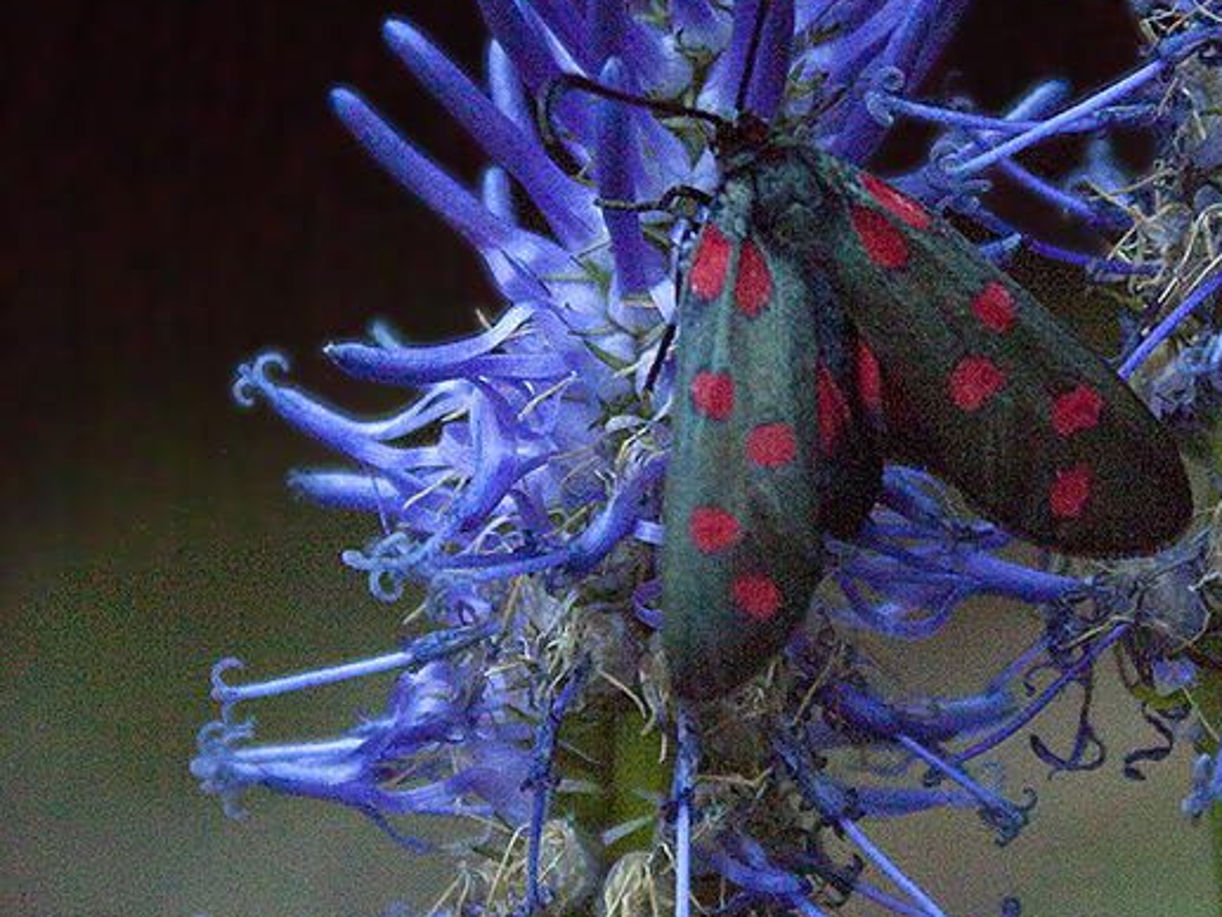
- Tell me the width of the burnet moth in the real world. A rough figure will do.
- Approximately 16mm.
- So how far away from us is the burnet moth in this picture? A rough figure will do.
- About 129mm from the camera.
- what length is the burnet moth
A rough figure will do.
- That's around 23mm.
